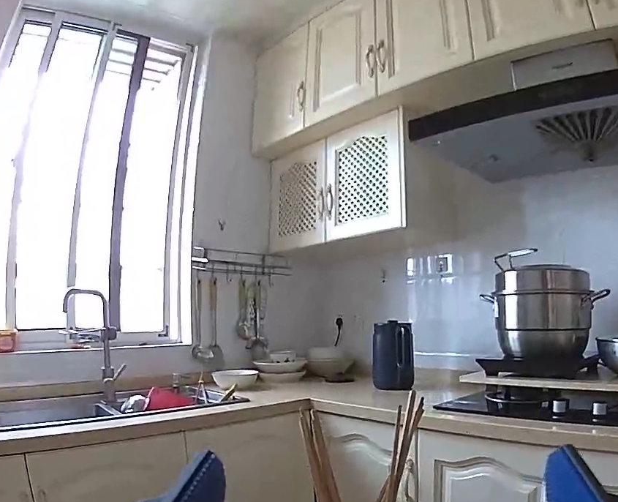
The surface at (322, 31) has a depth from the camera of 1.7m.
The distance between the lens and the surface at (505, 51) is 1.1m.
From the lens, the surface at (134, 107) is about 1.8m away.
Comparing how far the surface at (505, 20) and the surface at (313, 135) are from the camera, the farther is the surface at (313, 135).
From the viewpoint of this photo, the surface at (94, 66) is 1.7m away.
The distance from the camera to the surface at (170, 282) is 1.8m.
